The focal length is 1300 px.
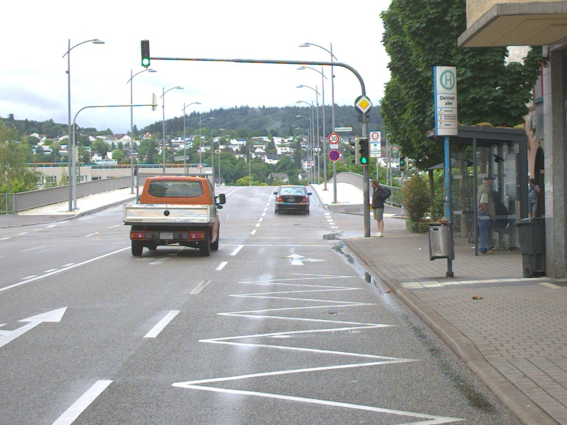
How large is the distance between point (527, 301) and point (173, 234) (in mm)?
14813

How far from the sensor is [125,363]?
11.6 metres

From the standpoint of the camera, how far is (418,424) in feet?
28.3

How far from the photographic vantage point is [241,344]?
510 inches

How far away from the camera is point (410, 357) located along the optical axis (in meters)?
12.2

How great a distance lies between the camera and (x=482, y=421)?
8841mm

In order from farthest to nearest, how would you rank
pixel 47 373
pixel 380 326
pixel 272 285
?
pixel 272 285 → pixel 380 326 → pixel 47 373

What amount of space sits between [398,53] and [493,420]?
37.8 m

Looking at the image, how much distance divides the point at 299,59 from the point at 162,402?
3232 centimetres

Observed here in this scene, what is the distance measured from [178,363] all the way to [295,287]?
9.21 metres

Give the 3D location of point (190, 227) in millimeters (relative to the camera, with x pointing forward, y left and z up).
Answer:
(32187, 2300, -375)

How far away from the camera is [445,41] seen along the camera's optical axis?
1299 inches

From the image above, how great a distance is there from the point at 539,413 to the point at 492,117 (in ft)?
79.8

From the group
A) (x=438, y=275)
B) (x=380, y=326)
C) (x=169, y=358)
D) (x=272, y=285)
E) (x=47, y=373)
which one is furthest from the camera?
(x=438, y=275)

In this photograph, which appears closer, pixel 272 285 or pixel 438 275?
pixel 272 285

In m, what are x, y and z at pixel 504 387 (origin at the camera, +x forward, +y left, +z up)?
(10.10, -1.72, -1.36)

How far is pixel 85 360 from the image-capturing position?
38.7ft

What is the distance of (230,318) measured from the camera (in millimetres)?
15661

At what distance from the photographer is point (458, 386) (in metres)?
10.4

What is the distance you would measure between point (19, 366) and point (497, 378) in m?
4.14

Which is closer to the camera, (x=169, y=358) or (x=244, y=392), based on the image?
(x=244, y=392)

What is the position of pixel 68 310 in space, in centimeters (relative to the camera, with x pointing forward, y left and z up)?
(1667, 275, -124)

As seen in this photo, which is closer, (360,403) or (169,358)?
(360,403)
